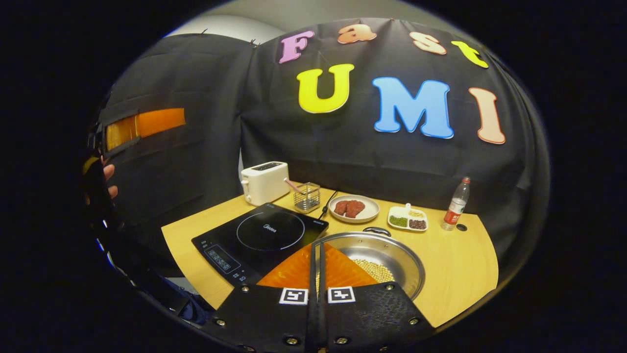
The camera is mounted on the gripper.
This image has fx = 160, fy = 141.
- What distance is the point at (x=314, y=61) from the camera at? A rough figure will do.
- 0.66 m
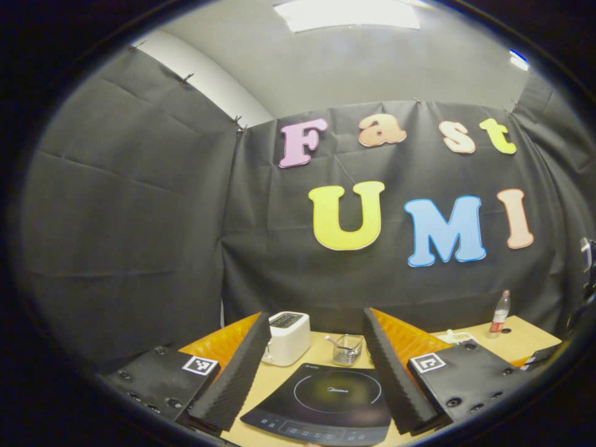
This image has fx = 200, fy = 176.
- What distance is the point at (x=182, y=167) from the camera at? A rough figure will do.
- 0.85 m
